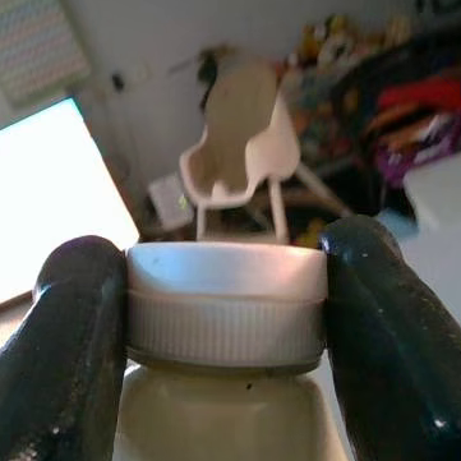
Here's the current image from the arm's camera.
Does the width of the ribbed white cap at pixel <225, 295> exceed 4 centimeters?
no
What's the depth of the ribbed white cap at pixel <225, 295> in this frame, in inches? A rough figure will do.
3 inches
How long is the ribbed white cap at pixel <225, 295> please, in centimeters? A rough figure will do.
3 centimeters
